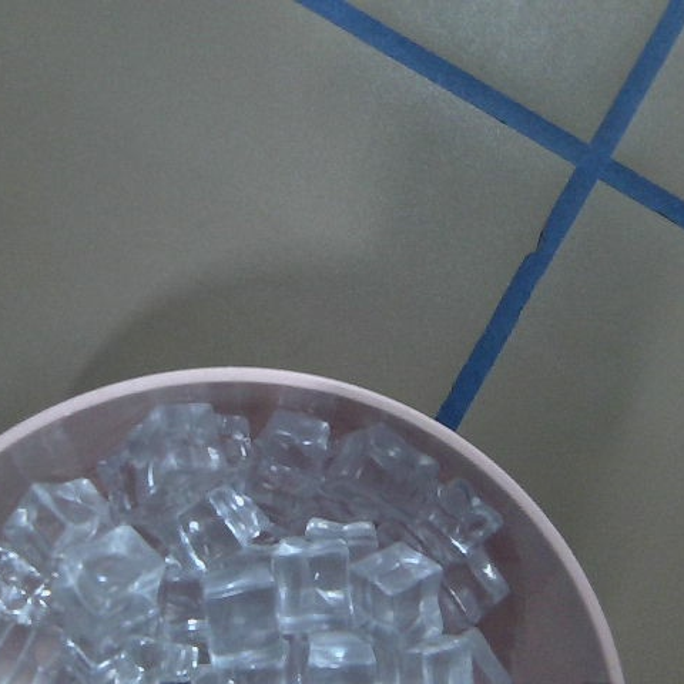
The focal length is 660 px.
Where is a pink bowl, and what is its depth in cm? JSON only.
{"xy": [547, 633], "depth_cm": 19.2}
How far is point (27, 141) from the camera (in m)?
0.256
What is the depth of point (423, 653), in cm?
19.3
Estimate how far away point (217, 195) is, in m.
0.260
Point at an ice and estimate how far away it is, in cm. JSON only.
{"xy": [311, 569], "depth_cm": 19.9}
